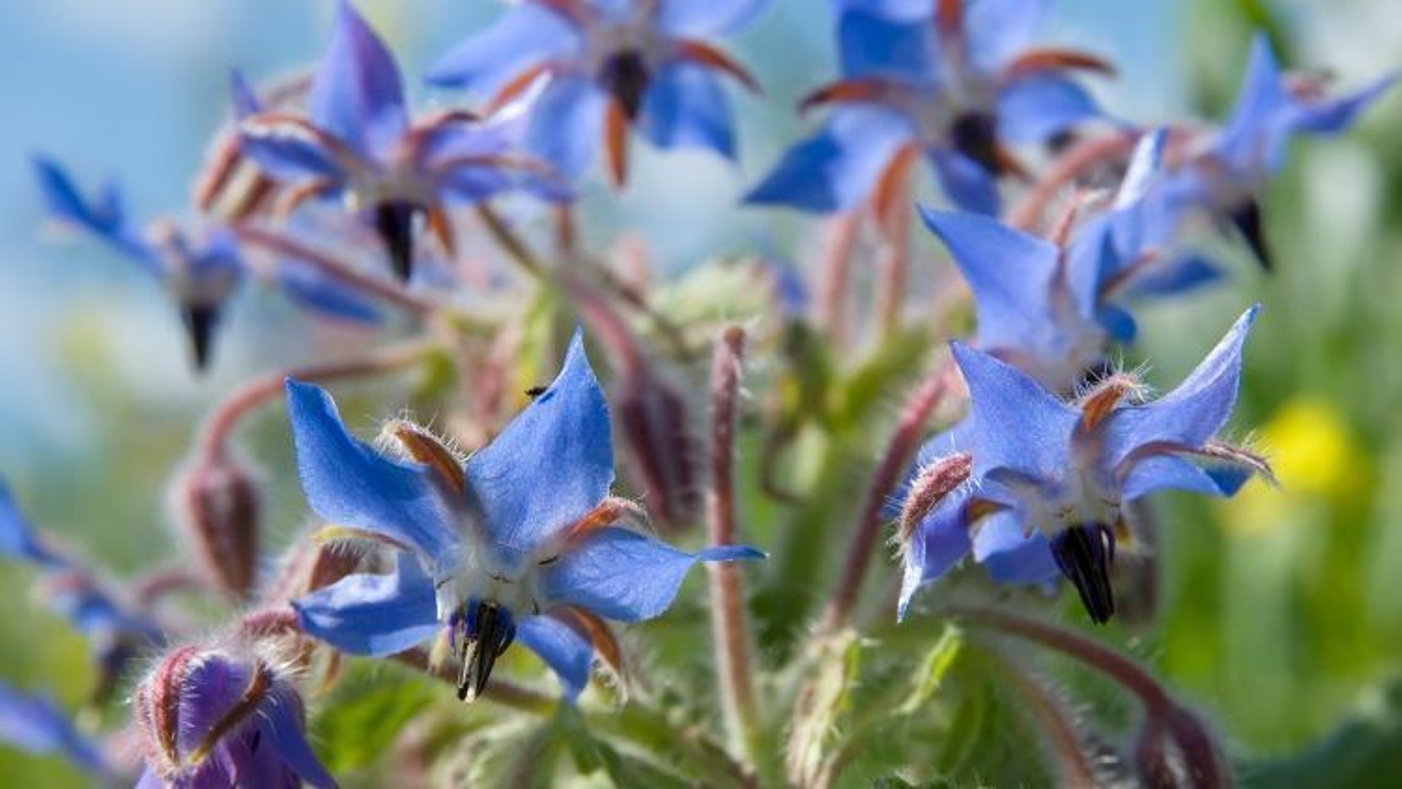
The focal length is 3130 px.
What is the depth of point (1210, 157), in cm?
20.7
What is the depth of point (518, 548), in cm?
16.5
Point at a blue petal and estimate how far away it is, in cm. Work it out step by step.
Pixel: (546, 460)
Endpoints: (498, 545), (593, 371)
Apparent size = √((593 − 498)² + (545 − 371)²) = 198 px
Physical size ≈ 1.0 cm
Depth = focal length × physical size / apparent size = 3130 × 1.0 / 198 = 15.8 cm
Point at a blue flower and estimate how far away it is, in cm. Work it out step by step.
Pixel: (486, 535)
Endpoints: (311, 505), (759, 554)
Apparent size = √((759 − 311)² + (554 − 505)²) = 451 px
Physical size ≈ 2.4 cm
Depth = focal length × physical size / apparent size = 3130 × 2.4 / 451 = 16.7 cm
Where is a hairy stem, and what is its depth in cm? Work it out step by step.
Pixel: (726, 533)
Endpoints: (726, 331), (744, 758)
Apparent size = √((744 − 726)² + (758 − 331)²) = 427 px
Physical size ≈ 2.5 cm
Depth = focal length × physical size / apparent size = 3130 × 2.5 / 427 = 18.3 cm
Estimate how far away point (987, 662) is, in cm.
18.5
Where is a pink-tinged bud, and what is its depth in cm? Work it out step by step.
Pixel: (658, 445)
Endpoints: (638, 369), (681, 524)
Apparent size = √((681 − 638)² + (524 − 369)²) = 161 px
Physical size ≈ 1.1 cm
Depth = focal length × physical size / apparent size = 3130 × 1.1 / 161 = 21.4 cm
